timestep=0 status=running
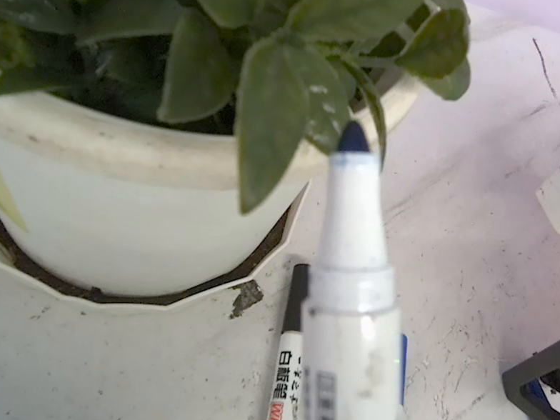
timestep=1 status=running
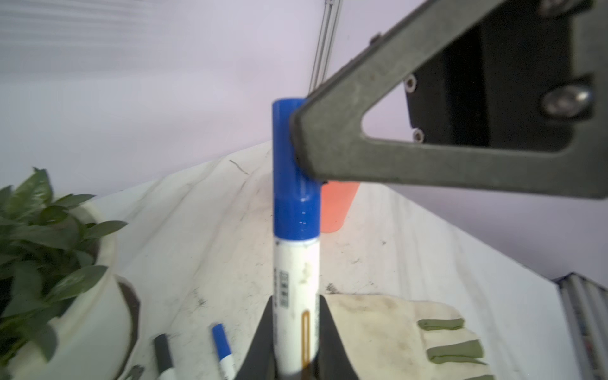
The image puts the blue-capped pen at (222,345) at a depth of 9.4 inches.
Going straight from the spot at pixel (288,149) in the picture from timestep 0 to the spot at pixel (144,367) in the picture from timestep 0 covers 7.0 inches.
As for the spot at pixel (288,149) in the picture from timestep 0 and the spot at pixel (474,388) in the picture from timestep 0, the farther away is the spot at pixel (474,388) in the picture from timestep 0.
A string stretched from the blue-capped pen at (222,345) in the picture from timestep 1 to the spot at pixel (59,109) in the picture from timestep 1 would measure 14.0 inches.
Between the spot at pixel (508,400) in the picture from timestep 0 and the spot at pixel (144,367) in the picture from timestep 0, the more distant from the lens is the spot at pixel (508,400) in the picture from timestep 0.
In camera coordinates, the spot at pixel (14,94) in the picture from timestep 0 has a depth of 3.8 inches.
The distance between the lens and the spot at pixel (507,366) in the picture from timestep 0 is 10.7 inches.
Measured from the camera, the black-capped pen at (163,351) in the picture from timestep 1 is 8.9 inches away.
